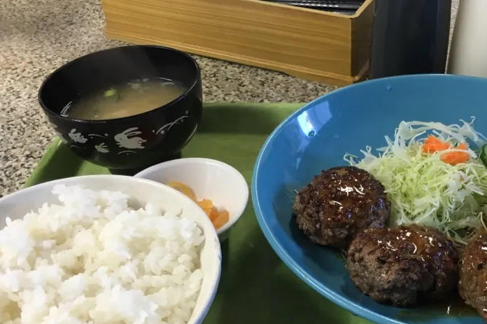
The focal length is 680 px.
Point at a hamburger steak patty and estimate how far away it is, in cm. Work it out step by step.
Location: (402, 264)
Opposite edges: (346, 262), (457, 265)
Size in pixels = √((457 - 346)² + (265 - 262)²) = 111 px
True size ≈ 5.8 cm
Distance = focal length · true size / size in pixels = 680 · 5.8 / 111 = 35.5 cm
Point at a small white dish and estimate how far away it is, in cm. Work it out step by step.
Location: (206, 184)
Opposite edges: (158, 163), (248, 201)
Size in pixels = √((248 - 158)² + (201 - 163)²) = 98 px
True size ≈ 6.0 cm
Distance = focal length · true size / size in pixels = 680 · 6.0 / 98 = 41.6 cm
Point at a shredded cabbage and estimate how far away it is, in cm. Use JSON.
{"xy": [447, 182], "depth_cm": 42.0}
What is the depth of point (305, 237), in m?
0.395
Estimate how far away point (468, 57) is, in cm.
48.1
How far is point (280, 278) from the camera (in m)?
0.387
